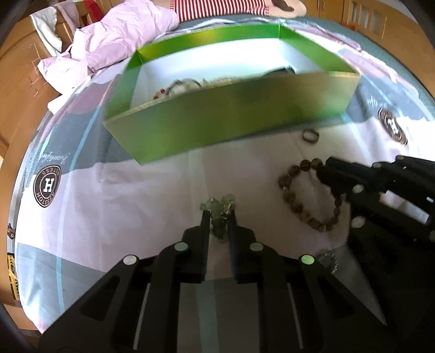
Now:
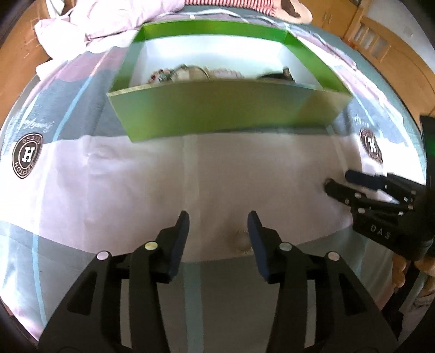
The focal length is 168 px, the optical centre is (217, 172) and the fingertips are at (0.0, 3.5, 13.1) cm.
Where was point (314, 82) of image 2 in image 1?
[317, 70]
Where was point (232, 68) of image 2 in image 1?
[232, 74]
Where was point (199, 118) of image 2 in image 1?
[201, 131]
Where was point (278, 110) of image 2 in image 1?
[284, 107]
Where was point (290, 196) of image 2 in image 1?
[305, 197]
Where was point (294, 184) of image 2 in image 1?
[310, 184]
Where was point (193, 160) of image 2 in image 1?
[200, 175]
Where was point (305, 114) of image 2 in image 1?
[315, 106]
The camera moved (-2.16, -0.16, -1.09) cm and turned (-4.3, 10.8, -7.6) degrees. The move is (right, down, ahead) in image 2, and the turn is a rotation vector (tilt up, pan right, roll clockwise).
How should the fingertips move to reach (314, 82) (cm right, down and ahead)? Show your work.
In image 1: (317, 70)
Lens distortion: too large to triangulate
Depth ≈ 21.3 cm
Right of the camera ≈ 16.0 cm
Down from the camera ≈ -14.9 cm
From the fingertips = (right, down, depth) − fingertips = (16.0, -14.9, 21.3) − (0.0, 3.5, 13.1) = (16.0, -18.4, 8.2) cm
Between the fingers? no
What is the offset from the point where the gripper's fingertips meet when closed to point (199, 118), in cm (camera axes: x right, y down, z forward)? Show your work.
In image 1: (201, 131)
Lens distortion: small
Without the rotation = (201, 131) rotated by (4.3, -10.8, 7.6) degrees = (174, 112)
Shift in x = 174 − 199 = -25 px
Pixels from centre = 174 − 217 = -43 px
Depth = (focal length × move right − pixels from centre × move ahead) ÷ shift = (168 × (-2.16) − (-43) × (-1.09)) ÷ (-25) = (-362.88 − 46.87) ÷ (-25) = -409.75 ÷ (-25) = 16.4 cm
Right of the camera ≈ -1.8 cm
Down from the camera ≈ -5.5 cm
From the fingertips = (right, down, depth) − fingertips = (-1.8, -5.5, 16.4) − (0.0, 3.5, 13.1) = (-1.8, -9.0, 3.3) cm
Between the fingers? no
